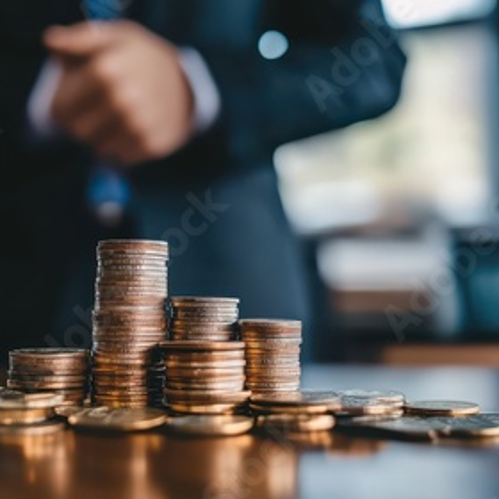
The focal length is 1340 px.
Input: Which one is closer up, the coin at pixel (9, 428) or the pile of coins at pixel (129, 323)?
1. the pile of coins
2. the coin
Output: 2
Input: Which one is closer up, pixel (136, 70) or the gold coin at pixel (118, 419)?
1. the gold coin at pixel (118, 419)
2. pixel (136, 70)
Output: 1
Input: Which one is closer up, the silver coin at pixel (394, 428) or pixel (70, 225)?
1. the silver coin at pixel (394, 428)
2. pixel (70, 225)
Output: 1
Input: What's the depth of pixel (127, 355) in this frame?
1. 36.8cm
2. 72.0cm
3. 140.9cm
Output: 1
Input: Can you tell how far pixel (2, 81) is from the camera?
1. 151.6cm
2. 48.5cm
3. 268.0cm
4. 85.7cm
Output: 2
